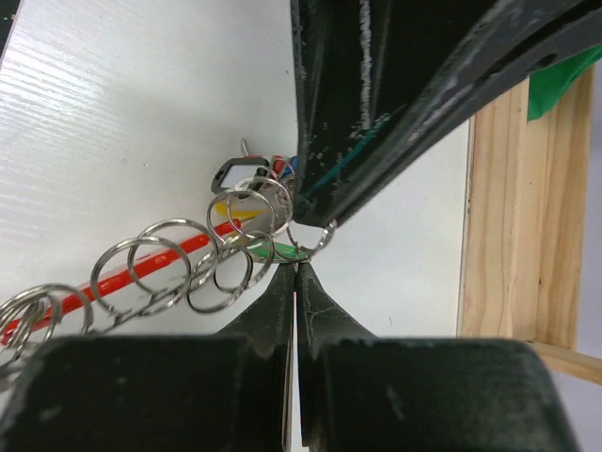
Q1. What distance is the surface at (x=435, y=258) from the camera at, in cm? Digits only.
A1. 37.3

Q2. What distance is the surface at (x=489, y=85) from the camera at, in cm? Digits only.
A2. 10.0

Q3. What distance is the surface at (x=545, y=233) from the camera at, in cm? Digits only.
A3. 53.5

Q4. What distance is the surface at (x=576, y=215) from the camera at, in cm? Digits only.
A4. 51.1

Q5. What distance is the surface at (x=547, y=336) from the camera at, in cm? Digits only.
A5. 52.7

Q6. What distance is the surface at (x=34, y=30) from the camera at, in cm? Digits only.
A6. 16.4

